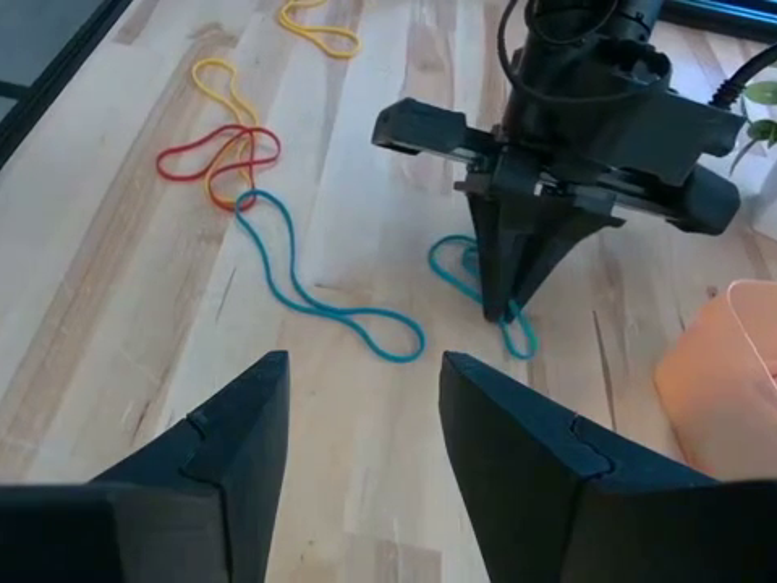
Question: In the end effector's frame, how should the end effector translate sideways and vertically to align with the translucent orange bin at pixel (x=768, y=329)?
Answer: Right by 22.5 cm and down by 6.2 cm.

